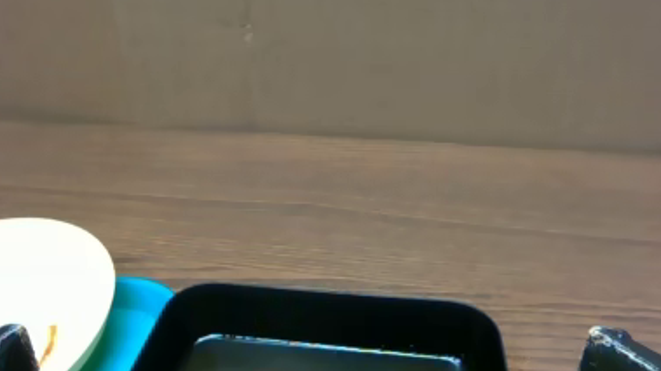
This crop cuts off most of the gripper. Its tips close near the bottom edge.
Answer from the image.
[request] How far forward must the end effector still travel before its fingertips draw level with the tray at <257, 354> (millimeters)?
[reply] Around 183 millimeters.
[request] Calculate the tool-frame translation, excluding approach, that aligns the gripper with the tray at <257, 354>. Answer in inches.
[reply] Left by 1.1 inches; down by 7.1 inches.
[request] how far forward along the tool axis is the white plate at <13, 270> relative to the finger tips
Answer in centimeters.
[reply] Around 24.5 centimeters.
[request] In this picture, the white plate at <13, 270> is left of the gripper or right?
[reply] Left.
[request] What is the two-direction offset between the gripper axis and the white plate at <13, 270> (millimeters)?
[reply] Left by 202 millimeters; down by 166 millimeters.
